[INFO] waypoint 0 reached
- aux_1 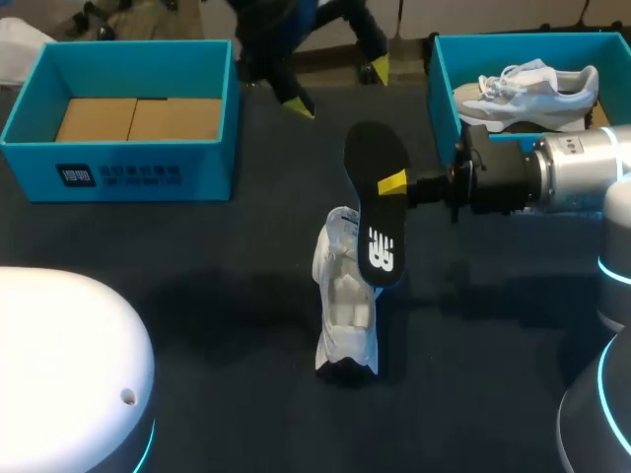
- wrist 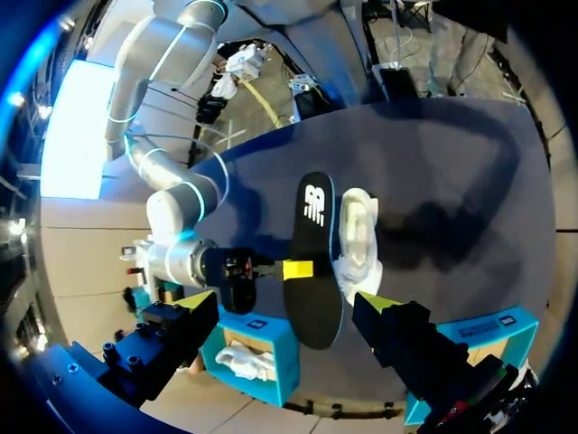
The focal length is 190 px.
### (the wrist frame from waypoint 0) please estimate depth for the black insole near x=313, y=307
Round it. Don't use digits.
Twenty-five centimetres.

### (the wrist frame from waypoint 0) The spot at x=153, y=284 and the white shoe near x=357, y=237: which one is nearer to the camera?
The white shoe near x=357, y=237.

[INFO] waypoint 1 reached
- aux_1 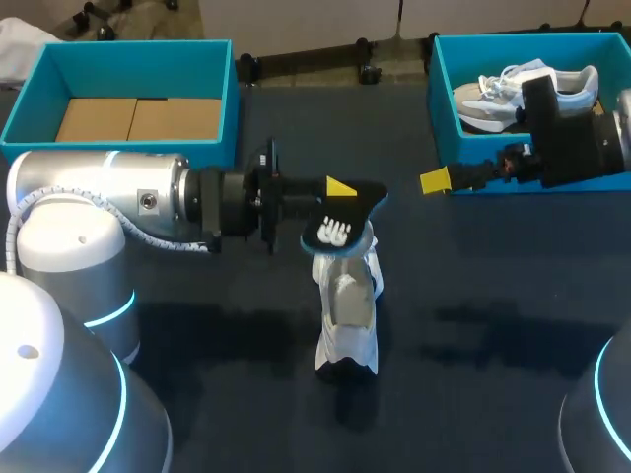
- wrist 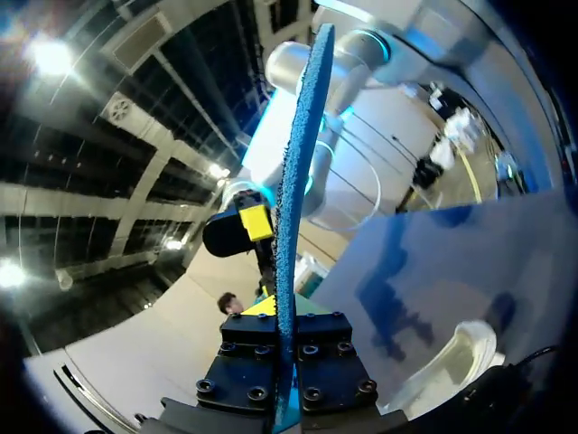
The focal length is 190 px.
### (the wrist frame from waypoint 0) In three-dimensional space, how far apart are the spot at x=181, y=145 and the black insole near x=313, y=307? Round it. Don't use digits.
Two hundred forty-two centimetres.

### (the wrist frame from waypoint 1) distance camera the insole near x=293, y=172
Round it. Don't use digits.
Six centimetres.

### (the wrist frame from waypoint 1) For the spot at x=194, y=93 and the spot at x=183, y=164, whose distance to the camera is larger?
The spot at x=183, y=164.

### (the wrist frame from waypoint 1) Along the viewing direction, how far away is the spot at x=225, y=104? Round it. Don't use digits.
Four hundred forty-three centimetres.

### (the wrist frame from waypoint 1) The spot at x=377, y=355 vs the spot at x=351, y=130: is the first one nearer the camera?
Yes.

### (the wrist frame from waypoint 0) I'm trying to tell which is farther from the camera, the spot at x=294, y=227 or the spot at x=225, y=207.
The spot at x=225, y=207.

